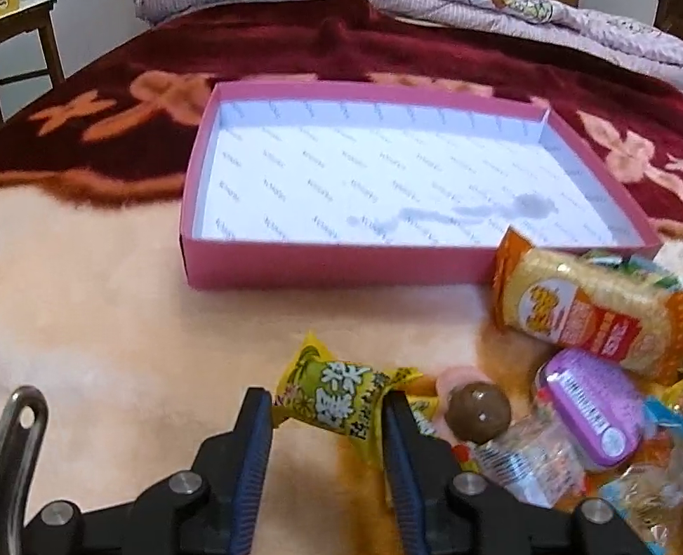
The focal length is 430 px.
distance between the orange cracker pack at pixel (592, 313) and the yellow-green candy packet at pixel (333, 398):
12.0 centimeters
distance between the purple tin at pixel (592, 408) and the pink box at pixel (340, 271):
12.9 centimeters
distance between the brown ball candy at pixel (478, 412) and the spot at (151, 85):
38.9 centimeters
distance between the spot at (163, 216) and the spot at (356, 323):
12.7 centimeters
